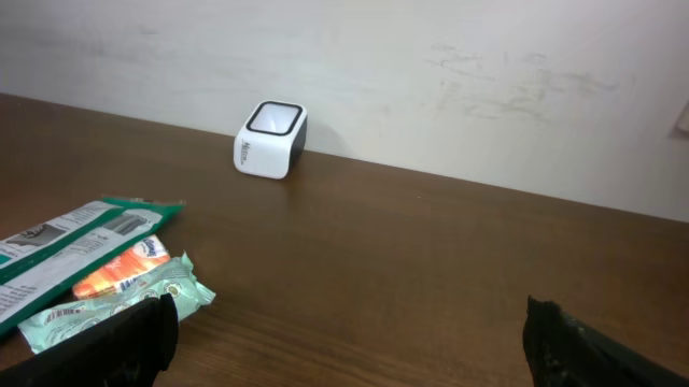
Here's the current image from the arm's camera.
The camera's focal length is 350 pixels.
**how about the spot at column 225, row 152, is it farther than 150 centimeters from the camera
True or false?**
false

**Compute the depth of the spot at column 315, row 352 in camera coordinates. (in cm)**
28.4

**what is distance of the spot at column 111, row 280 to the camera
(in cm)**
29.6

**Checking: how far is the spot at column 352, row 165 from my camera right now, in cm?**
62.3

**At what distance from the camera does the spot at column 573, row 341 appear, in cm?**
7.4

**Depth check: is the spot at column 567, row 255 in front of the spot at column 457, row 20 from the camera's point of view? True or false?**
true

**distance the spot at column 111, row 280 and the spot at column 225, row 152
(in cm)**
35.7

